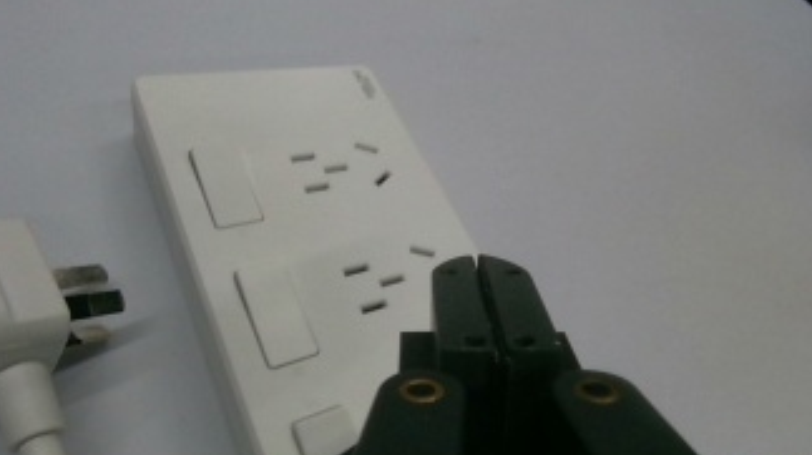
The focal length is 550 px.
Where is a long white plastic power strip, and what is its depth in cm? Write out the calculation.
Position in the image: (315, 224)
Edge pixels: (191, 286), (445, 203)
Size in the image = √((445 − 191)² + (286 − 203)²) = 267 px
Physical size ≈ 8.5 cm
Distance = focal length × physical size / size in the image = 550 × 8.5 / 267 = 17.5 cm
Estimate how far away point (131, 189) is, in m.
0.178
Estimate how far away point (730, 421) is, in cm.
20.9
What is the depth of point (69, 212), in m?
0.167
